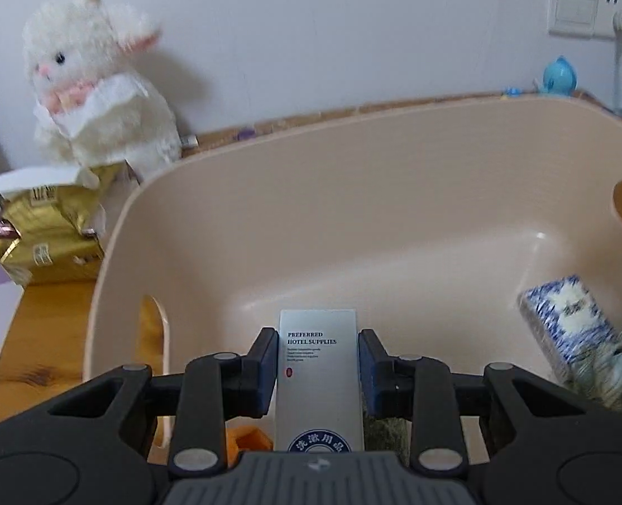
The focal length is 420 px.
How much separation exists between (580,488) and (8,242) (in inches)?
16.09

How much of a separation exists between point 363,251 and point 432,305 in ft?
0.194

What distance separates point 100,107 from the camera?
0.323 metres

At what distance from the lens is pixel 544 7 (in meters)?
0.415

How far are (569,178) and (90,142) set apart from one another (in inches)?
15.72

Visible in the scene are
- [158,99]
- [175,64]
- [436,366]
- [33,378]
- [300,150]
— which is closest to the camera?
[436,366]

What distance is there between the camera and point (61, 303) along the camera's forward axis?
313mm

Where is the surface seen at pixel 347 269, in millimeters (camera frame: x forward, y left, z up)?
(286, -25, -12)

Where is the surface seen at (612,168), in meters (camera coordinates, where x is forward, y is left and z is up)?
(0.212, -0.194, 0.052)

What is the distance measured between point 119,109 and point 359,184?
0.238m

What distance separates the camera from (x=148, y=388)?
90mm

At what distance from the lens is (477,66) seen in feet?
1.550

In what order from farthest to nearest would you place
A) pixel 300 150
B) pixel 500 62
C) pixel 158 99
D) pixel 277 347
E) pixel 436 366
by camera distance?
pixel 500 62, pixel 158 99, pixel 300 150, pixel 277 347, pixel 436 366

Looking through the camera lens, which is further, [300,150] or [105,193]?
[105,193]

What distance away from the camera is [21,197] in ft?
1.012

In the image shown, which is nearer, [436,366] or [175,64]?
[436,366]

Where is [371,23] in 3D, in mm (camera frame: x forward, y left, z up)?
(426, -68, 264)

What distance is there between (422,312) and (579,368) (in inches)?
4.25

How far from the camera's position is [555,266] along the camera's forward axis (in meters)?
0.266

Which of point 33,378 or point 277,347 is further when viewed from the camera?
point 33,378

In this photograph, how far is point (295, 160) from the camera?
22.9 centimetres

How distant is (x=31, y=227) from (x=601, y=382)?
0.419m

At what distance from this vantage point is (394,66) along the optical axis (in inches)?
18.37
